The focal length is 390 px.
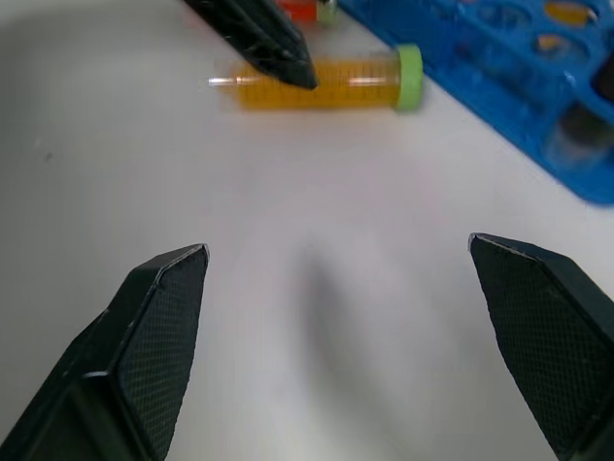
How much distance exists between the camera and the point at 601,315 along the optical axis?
61 millimetres

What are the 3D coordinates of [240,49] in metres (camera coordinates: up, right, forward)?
(0.074, -0.027, 0.154)

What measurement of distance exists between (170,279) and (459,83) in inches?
9.01

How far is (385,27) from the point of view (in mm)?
259

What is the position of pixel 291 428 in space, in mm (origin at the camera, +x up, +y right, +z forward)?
(-70, -5, 135)

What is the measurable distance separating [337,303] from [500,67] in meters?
0.166

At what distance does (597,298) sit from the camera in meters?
0.065

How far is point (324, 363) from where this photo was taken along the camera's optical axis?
0.149 m

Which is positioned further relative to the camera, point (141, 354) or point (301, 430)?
point (301, 430)

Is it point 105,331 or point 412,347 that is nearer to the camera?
point 105,331

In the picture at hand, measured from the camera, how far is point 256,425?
0.135 m

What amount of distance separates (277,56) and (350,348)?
123 mm

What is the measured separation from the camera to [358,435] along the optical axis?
0.135 meters

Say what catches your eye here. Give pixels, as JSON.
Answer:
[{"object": "yellow tube", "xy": [317, 80]}]

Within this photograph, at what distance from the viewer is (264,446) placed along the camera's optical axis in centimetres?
13.1

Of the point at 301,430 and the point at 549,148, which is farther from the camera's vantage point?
the point at 549,148

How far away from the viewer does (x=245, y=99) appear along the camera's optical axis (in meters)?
0.214

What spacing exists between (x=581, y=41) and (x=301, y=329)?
0.681ft
